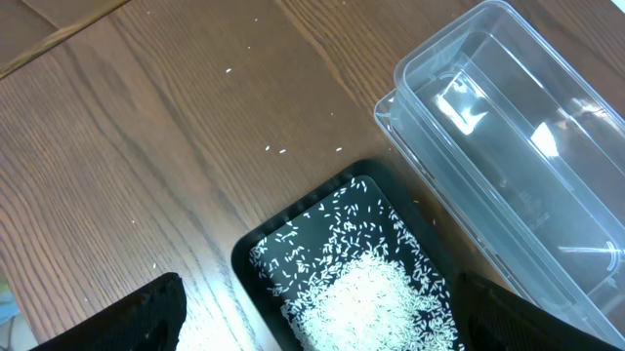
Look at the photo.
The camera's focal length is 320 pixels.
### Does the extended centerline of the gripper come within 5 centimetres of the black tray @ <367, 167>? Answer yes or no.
No

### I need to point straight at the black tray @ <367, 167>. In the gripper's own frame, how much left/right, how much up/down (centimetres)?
6.2 to the right, 8.3 down

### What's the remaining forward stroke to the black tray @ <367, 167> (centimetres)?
26.9

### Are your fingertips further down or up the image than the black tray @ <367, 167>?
Down

